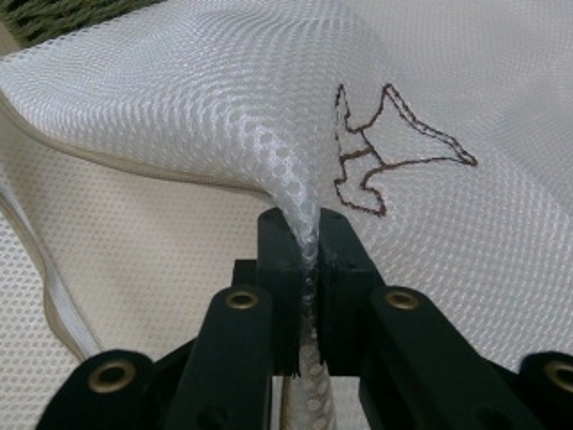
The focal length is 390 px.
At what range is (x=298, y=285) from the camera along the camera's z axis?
83 millimetres

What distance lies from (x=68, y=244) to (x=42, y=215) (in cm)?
2.1

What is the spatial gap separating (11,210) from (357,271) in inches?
7.43

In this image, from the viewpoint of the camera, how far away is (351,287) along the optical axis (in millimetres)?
81

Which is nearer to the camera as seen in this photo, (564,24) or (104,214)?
(104,214)

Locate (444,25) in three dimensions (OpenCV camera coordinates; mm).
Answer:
(120, -143, 301)

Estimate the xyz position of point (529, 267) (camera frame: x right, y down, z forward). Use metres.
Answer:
(0.128, 0.028, 0.212)

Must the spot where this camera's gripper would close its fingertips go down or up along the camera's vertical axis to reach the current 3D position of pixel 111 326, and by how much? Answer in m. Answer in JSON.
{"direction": "down", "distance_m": 0.046}

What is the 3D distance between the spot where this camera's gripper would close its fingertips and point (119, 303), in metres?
0.120

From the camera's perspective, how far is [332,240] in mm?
92

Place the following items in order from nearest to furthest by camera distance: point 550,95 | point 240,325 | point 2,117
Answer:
point 240,325, point 2,117, point 550,95

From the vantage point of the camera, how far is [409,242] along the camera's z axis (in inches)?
7.89

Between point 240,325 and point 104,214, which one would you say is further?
point 104,214

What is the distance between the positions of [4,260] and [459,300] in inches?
8.85

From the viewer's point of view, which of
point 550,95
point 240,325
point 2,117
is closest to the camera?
point 240,325

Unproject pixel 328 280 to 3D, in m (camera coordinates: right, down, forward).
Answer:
(0.009, 0.014, 0.083)

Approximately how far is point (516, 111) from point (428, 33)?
0.280ft

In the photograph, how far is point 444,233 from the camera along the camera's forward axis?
0.679 ft

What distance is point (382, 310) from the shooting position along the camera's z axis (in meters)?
0.073

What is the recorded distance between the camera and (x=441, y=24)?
0.988 feet

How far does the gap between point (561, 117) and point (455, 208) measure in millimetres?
141

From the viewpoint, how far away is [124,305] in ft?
0.618

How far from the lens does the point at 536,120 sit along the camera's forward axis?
279mm

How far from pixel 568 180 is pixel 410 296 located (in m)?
0.244

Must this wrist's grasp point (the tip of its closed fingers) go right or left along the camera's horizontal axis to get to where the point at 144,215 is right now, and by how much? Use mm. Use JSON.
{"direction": "left", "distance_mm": 79}

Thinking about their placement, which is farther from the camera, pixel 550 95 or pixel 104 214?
pixel 550 95

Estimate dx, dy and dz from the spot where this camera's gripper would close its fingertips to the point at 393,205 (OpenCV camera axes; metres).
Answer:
(0.053, -0.014, 0.095)
